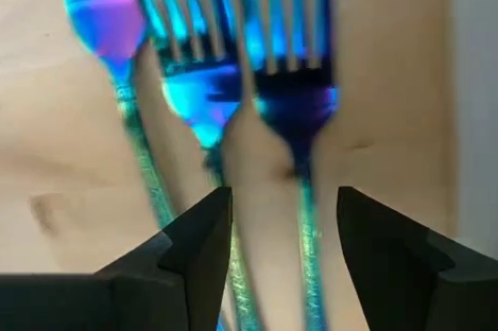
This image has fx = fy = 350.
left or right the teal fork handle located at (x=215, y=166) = left
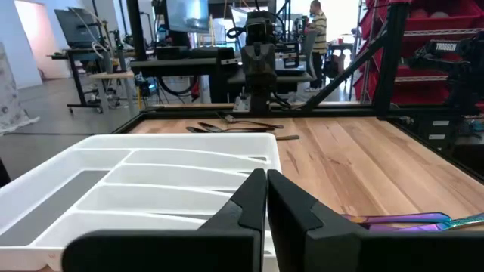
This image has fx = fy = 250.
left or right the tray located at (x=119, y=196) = left
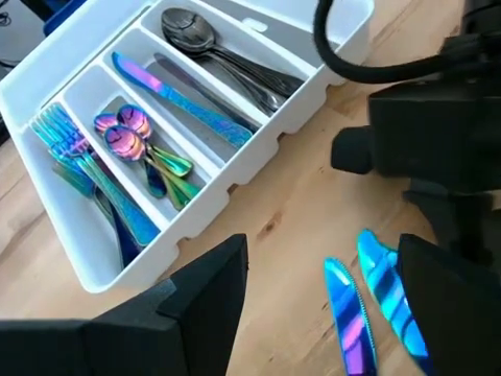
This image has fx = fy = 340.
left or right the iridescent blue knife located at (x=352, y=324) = right
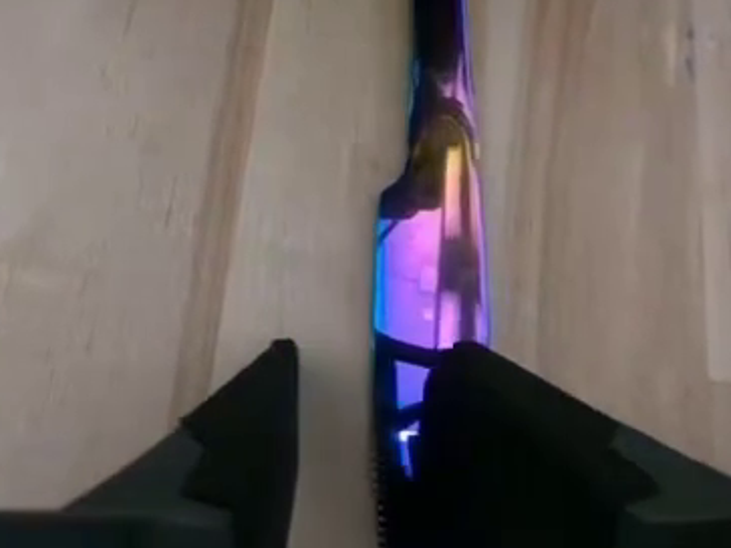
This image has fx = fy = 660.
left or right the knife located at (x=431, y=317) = right
